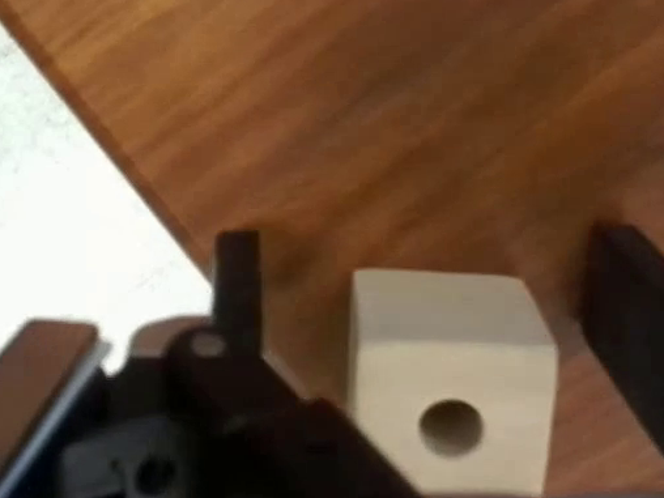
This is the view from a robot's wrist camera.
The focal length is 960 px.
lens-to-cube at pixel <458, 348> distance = 15.1 centimetres
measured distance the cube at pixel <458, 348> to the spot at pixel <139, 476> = 5.6 centimetres
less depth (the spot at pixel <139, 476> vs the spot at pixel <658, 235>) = the spot at pixel <139, 476>
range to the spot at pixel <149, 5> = 16.2 centimetres
